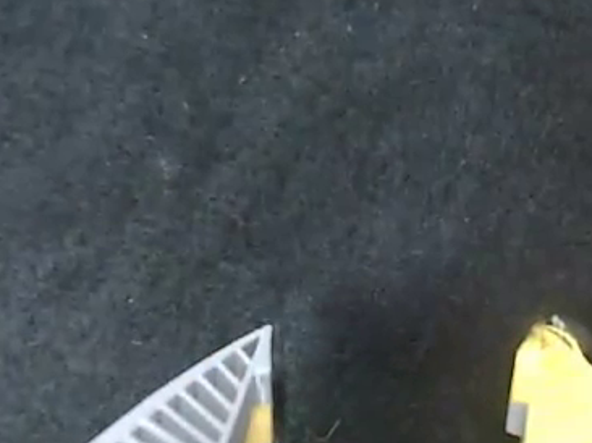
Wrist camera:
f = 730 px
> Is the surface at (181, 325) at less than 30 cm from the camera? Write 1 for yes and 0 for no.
1
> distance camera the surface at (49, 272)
14.0 cm
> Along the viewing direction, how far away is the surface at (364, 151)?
13.7 cm
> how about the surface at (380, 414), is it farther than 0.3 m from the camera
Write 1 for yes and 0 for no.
0
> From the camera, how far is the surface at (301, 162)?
13.8 cm
